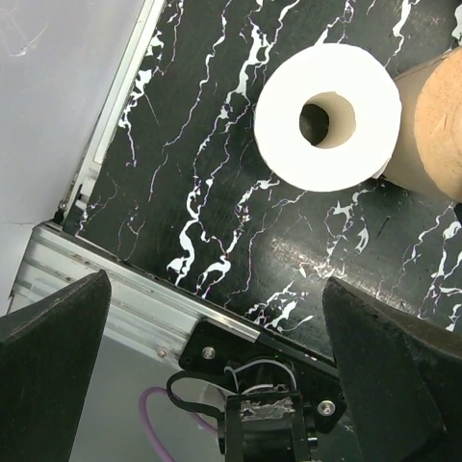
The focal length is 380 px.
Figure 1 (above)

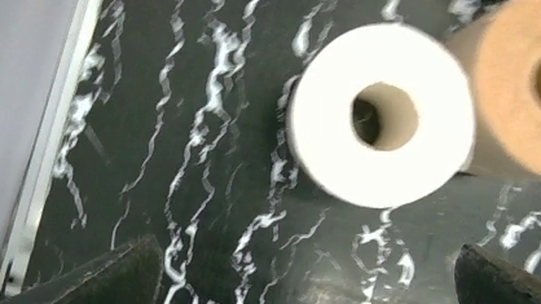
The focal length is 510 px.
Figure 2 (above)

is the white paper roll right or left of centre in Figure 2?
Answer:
Right
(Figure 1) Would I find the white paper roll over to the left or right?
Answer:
Right
